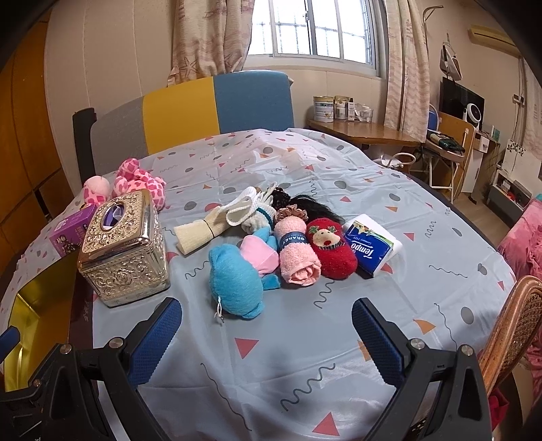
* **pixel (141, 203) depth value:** 272 mm
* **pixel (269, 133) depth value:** 729 mm
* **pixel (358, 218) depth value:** 336 mm
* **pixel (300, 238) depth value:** 289 mm
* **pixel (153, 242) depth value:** 233 mm
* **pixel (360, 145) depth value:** 818 mm
